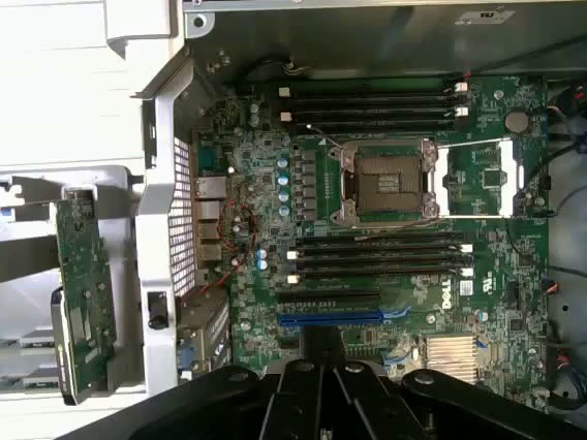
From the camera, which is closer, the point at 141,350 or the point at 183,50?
the point at 183,50

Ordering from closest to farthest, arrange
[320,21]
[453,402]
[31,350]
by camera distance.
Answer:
[453,402] < [320,21] < [31,350]

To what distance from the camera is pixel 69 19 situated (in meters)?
0.378

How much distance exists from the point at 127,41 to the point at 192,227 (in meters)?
0.149

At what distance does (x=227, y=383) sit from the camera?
100 millimetres

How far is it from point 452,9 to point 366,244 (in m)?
0.191

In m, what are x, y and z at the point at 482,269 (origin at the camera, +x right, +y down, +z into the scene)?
(0.168, 0.044, 0.362)

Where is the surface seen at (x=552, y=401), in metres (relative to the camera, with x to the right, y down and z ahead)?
(0.237, 0.166, 0.367)

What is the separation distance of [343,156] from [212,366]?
0.200 metres

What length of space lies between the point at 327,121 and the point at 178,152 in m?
0.137

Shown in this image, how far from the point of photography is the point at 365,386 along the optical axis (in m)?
0.100

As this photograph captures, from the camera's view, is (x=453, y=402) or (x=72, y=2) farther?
(x=72, y=2)

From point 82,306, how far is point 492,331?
350mm

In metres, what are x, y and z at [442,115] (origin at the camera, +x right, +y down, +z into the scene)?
(0.129, -0.091, 0.355)

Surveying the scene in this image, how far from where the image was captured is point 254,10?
223 millimetres

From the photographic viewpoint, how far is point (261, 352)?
0.364m

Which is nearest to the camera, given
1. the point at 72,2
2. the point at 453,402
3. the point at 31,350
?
the point at 453,402

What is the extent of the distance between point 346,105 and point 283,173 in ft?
0.263

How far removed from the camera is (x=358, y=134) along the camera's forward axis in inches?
14.09

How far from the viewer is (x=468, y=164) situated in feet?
1.176

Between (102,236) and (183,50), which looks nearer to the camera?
(183,50)

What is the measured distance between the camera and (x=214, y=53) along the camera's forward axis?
0.915ft

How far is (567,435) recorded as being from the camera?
8.0 cm
